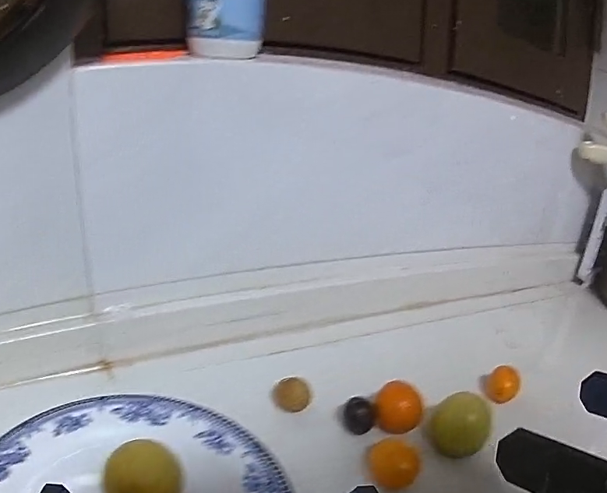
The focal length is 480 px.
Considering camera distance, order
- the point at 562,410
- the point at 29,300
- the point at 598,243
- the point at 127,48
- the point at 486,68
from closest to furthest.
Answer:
the point at 29,300, the point at 127,48, the point at 562,410, the point at 486,68, the point at 598,243

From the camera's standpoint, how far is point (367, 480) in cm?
29.9

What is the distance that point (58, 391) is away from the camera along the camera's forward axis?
0.336m

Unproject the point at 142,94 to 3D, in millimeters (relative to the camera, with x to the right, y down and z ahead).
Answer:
(-109, -116, 325)

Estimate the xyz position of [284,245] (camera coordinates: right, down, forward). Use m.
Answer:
(-0.017, -0.001, 0.437)

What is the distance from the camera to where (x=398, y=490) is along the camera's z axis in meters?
0.292

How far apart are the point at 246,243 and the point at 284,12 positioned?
0.748 ft

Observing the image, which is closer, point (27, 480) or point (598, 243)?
point (27, 480)

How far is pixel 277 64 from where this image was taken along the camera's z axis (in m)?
0.369

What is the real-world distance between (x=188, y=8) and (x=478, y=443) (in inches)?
15.70

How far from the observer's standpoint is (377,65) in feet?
1.602

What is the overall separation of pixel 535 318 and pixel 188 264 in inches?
17.39

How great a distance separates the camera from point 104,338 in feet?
1.201

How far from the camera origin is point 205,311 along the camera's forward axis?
0.406 meters

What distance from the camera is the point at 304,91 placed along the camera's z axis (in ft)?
1.270

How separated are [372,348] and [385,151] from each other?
18.8 cm

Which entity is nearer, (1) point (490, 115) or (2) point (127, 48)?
(2) point (127, 48)

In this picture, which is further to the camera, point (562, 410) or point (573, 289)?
point (573, 289)

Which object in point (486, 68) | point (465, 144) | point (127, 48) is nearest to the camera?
point (127, 48)

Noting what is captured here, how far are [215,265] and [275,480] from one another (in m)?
0.199

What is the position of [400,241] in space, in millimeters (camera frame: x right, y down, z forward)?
(103, -9, 505)

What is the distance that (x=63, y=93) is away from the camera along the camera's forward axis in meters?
0.295

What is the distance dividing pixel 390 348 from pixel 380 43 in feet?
1.043
